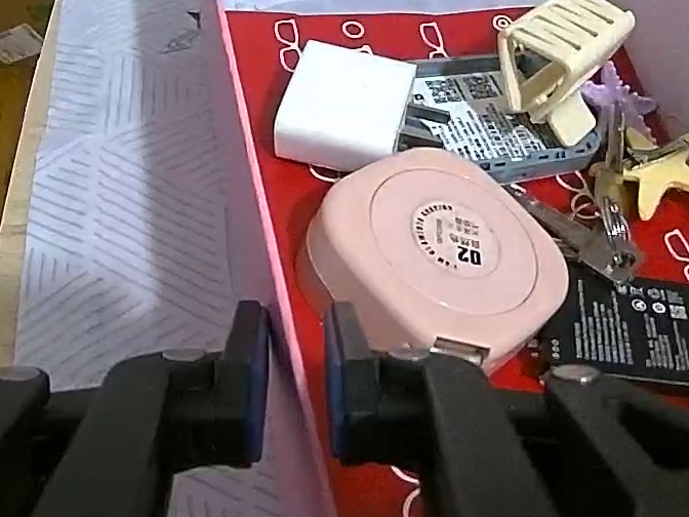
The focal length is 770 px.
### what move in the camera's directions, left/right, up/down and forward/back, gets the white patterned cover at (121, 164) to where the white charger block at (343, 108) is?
Right by 8.8 cm, up by 2.1 cm, back by 3.9 cm.

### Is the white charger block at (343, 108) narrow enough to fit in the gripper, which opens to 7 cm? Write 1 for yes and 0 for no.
1

